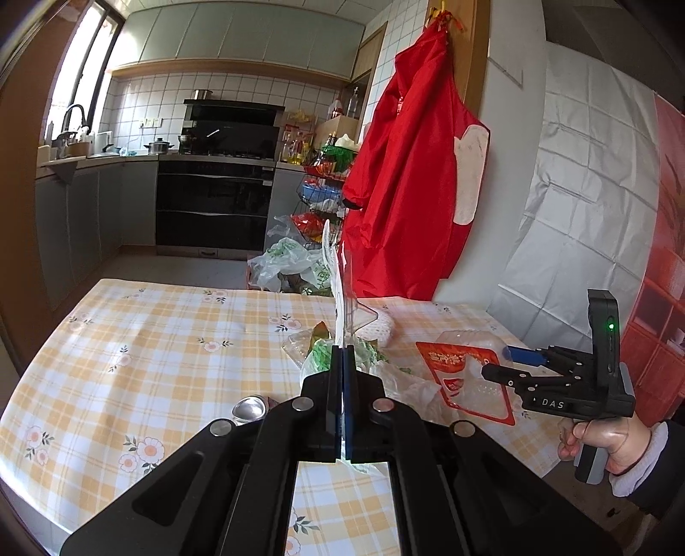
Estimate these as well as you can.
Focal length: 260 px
(1) Now find how far the spot at 495,145 is from the spot at 561,254. Report lengths in mm.
Solution: 441 mm
(2) the camera and the spot at 348,321 more than 60 mm apart? (yes/no)
Solution: Yes
(3) Range to the spot at 332,173? Report lengths in mm.
Solution: 1326 mm
(4) How much more distant than the spot at 500,240 is the spot at 185,151? Report lengths in mm.
Solution: 850 mm
